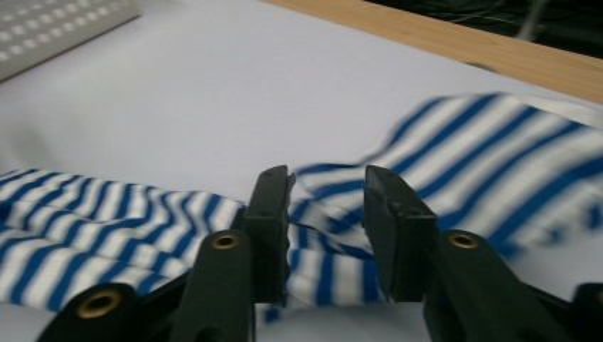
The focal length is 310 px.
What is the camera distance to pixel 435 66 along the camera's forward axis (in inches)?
10.91

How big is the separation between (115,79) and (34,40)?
0.117 m

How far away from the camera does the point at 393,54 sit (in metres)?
0.297

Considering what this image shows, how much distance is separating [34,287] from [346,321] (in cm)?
16.4

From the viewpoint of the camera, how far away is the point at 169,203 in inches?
8.05

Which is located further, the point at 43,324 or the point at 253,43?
the point at 253,43

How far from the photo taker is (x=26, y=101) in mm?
317

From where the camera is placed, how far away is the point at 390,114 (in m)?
0.244

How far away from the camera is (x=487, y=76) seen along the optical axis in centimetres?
26.1

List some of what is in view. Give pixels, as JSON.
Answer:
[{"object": "striped cloth", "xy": [491, 156]}]

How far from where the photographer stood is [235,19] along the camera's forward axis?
384mm

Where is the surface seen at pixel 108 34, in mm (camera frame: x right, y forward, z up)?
(-247, 394, 174)

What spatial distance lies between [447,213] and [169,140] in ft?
0.700

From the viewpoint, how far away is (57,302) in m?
0.158

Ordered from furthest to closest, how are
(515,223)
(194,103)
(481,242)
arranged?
(194,103)
(515,223)
(481,242)

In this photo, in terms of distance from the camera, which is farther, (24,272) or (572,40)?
(572,40)

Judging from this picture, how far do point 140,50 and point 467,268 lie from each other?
40.4 cm

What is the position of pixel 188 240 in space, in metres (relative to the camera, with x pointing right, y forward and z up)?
(-0.069, 0.188, -0.042)
